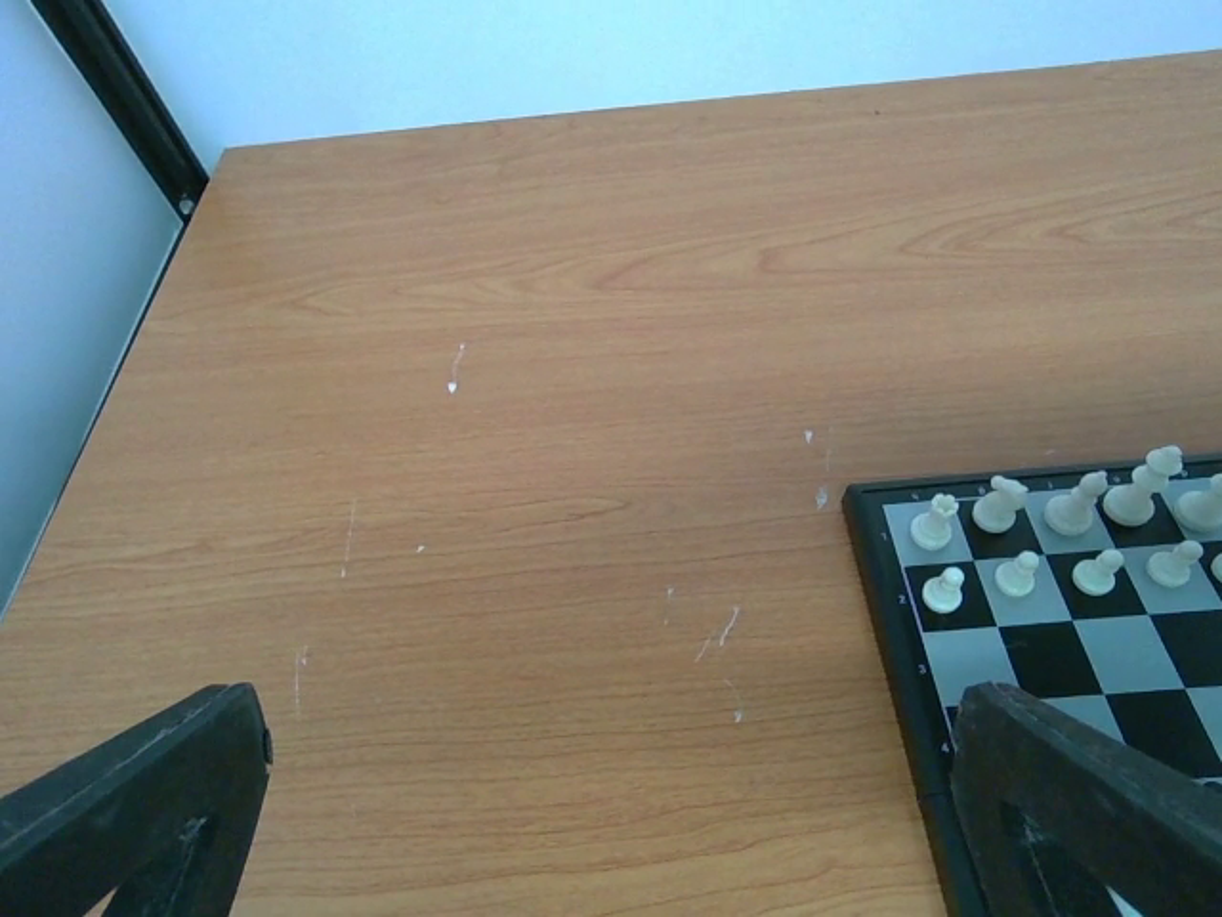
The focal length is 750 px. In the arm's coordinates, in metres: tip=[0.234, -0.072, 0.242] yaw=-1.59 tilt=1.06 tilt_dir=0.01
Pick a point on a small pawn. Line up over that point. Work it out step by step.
Small pawn: pixel (1169, 568)
Spot straight below the gripper: (652, 907)
Gap right in the image ≈ 0.226 m
Gap up in the image ≈ 0.119 m
Image right, in the arm's axes = (cos(yaw), sin(yaw)) = (cos(-1.59), sin(-1.59)) = (-0.019, -1.000)
Image up, in the arm's axes = (-sin(yaw), cos(yaw)) = (1.000, -0.019)
Move = gap right * image right + gap up * image up = 0.226 * (-0.019, -1.000) + 0.119 * (1.000, -0.019) = (0.115, -0.228) m
Target = tip + move = (0.234, -0.072) + (0.115, -0.228) = (0.349, -0.300) m
Length of the move = sqrt(0.115^2 + (-0.228)^2) = 0.255 m
Lined up already (within 0.02 m)? 0.255 >= 0.02, so no
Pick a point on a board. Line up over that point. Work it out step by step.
Board: pixel (1127, 660)
Spot straight below the gripper: (652, 907)
Gap right in the image ≈ 0.198 m
Gap up in the image ≈ 0.083 m
Image right, in the arm's axes = (cos(yaw), sin(yaw)) = (cos(-1.59), sin(-1.59)) = (-0.019, -1.000)
Image up, in the arm's axes = (-sin(yaw), cos(yaw)) = (1.000, -0.019)
Move = gap right * image right + gap up * image up = 0.198 * (-0.019, -1.000) + 0.083 * (1.000, -0.019) = (0.079, -0.200) m
Target = tip + move = (0.234, -0.072) + (0.079, -0.200) = (0.313, -0.272) m
Length of the move = sqrt(0.079^2 + (-0.200)^2) = 0.215 m
Lined up already (within 0.02 m)? 0.215 >= 0.02, so no
